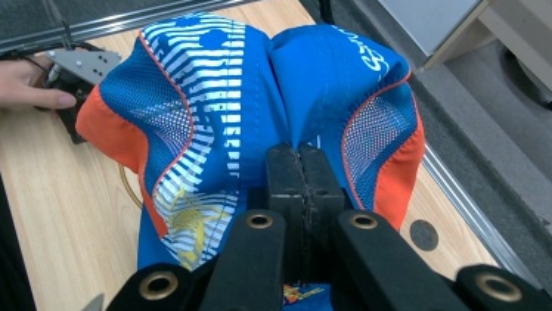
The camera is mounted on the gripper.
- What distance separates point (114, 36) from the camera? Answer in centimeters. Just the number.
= 55.2
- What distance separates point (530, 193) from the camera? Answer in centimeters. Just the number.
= 135.6
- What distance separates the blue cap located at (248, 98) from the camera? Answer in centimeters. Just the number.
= 11.4
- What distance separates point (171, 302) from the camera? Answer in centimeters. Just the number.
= 5.2
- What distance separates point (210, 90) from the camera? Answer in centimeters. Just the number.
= 11.0
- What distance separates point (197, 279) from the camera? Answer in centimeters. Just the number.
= 5.9
